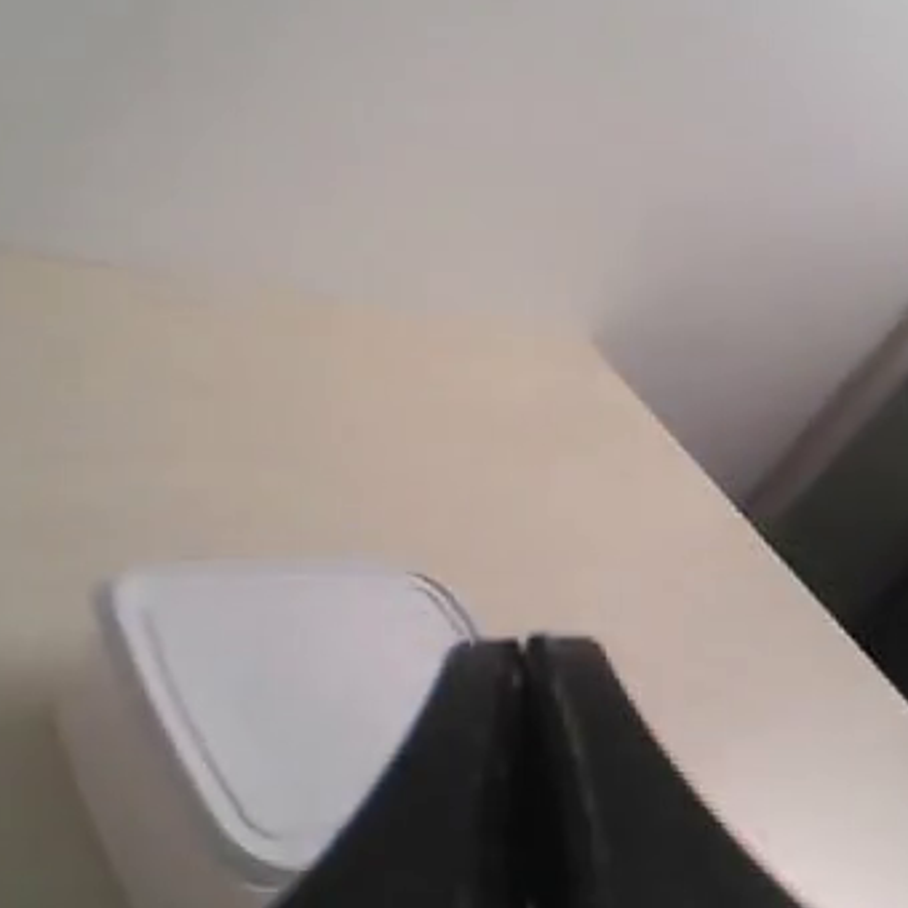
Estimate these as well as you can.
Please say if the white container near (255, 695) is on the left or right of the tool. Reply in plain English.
Left!
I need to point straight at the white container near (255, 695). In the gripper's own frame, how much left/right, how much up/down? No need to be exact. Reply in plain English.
It's 9 cm to the left and 20 cm down.
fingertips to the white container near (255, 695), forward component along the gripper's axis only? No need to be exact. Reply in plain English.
31 cm ahead.
